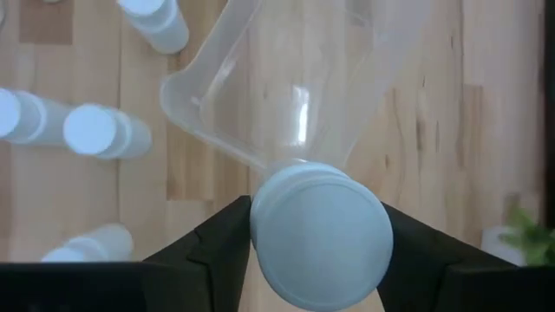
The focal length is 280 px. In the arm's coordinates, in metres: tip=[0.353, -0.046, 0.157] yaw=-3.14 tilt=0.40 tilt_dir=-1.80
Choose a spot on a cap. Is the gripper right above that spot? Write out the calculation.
Cap: at (323, 232)
Spot straight below the gripper: (306, 205)
Gap right in the picture ≈ -0.003 m
Gap up in the picture ≈ -0.001 m
Picture right, in the arm's axes = (cos(yaw), sin(yaw)) = (cos(-3.14), sin(-3.14)) = (-1.000, -0.002)
Picture up, in the arm's axes = (-sin(yaw), cos(yaw)) = (0.002, -1.000)
Move = gap right × picture right + gap up × picture up = -0.003 × (-1.000, -0.002) + (-0.001) × (0.002, -1.000) = (0.003, 0.001) m
Target = tip + move = (0.353, -0.046) + (0.003, 0.001) = (0.356, -0.045) m
Length of the move = √(0.003² + 0.001²) = 0.003 m
Lined up (within 0.02 m)? 0.003 < 0.02, so yes
